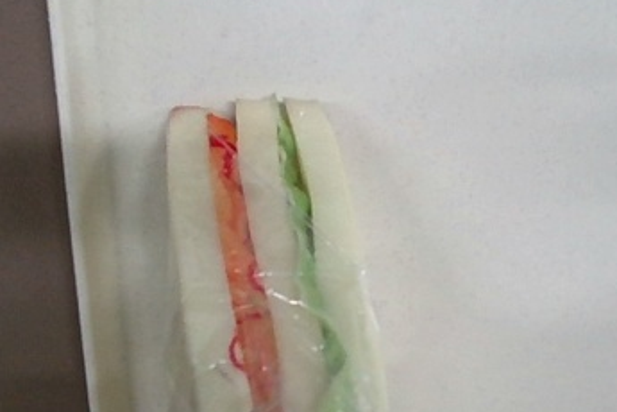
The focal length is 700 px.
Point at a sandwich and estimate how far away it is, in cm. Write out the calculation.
Pixel: (283, 360)
Edge pixels: (194, 394), (382, 372)
Size in the image = √((382 - 194)² + (394 - 372)²) = 189 px
Actual size ≈ 4.0 cm
Distance = focal length · actual size / size in the image = 700 · 4.0 / 189 = 14.8 cm
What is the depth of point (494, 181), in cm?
23.9
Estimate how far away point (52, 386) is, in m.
0.233
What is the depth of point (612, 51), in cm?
23.5
